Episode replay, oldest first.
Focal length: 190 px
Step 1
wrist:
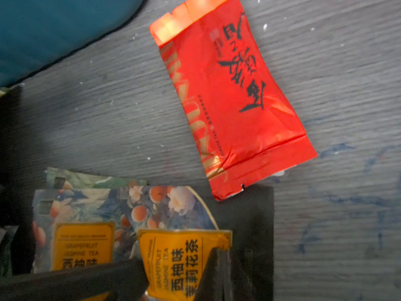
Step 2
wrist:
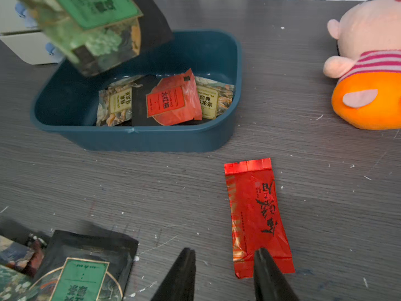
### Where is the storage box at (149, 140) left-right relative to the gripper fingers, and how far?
For the fingers to line up with the storage box at (149, 140), the hand should shift 8.8 centimetres to the left.

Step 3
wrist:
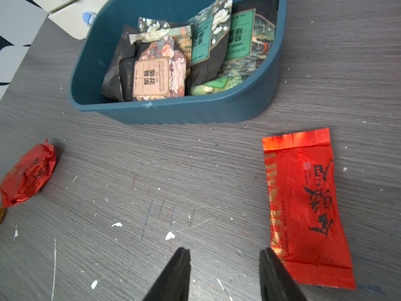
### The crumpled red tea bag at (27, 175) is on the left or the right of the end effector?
With the gripper as reference, the crumpled red tea bag at (27, 175) sits to the left.

